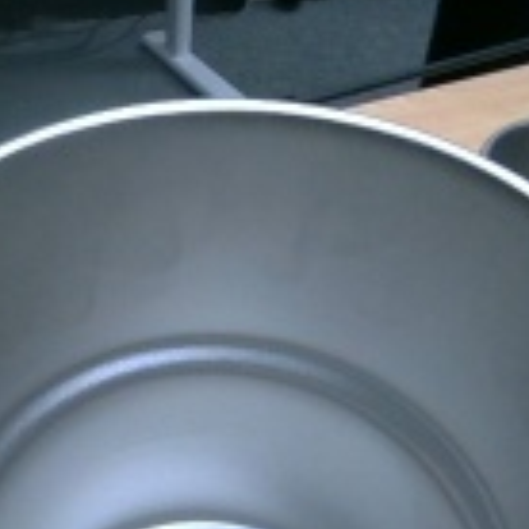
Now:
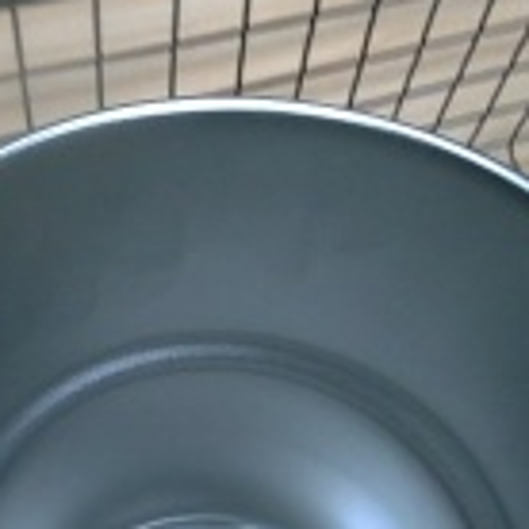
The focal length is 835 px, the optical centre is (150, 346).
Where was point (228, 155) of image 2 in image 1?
moved
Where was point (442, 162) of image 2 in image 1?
on the gripper
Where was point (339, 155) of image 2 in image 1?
on the gripper
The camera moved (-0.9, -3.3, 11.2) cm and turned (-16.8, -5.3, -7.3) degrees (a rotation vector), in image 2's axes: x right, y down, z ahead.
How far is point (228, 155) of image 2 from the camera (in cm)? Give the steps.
Same point in image 1: it moved, so can't triangulate
Depth by eye ≈ 9.0 cm
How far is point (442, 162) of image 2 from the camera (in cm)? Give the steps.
Same point in image 1: it moves with the camera, so can't triangulate
Depth by eye ≈ 8.4 cm
